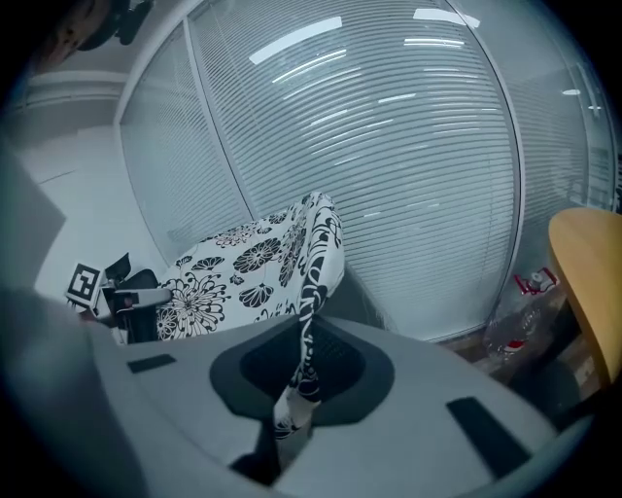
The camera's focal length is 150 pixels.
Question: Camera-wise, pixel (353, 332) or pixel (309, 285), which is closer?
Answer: Pixel (353, 332).

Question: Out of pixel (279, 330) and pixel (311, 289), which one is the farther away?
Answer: Pixel (311, 289) sits farther back.

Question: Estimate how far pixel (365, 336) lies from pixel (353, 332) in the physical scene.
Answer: approx 0.7 cm

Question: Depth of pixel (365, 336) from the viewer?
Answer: 6.9 cm.

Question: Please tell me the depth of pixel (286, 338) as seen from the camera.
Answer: It's about 7.6 cm away.

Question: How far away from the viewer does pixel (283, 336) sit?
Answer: The camera is 7.4 cm from pixel (283, 336).

